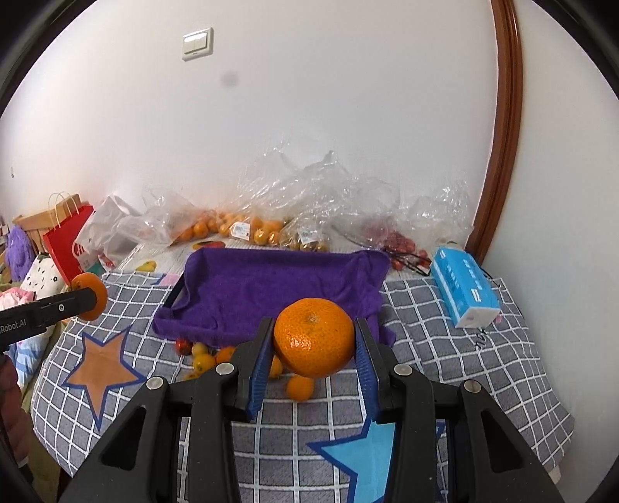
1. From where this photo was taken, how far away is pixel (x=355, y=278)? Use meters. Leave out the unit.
0.413
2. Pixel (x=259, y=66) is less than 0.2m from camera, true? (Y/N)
N
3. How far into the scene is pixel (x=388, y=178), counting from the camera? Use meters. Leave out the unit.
0.540
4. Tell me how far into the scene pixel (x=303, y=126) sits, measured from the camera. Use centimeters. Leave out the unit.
48.2
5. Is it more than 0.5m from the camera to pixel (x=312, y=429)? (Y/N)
N
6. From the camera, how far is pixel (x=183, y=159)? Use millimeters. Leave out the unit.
528
